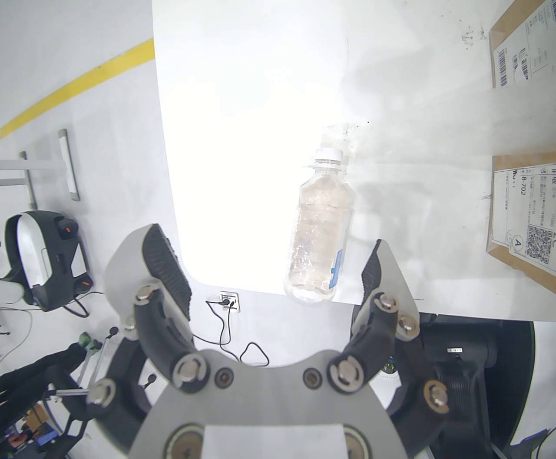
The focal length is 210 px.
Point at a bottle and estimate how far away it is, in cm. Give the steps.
Pixel: (325, 209)
Edges: (308, 304), (335, 148)
Span in the image = √((335 − 308)² + (304 − 148)²) = 158 px
True span ≈ 18.6 cm
Depth = focal length × true span ÷ span in the image = 210 × 18.6 ÷ 158 = 24.7 cm
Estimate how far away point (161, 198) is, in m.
1.130
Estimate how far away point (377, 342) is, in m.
0.072
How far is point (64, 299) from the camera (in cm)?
139.7
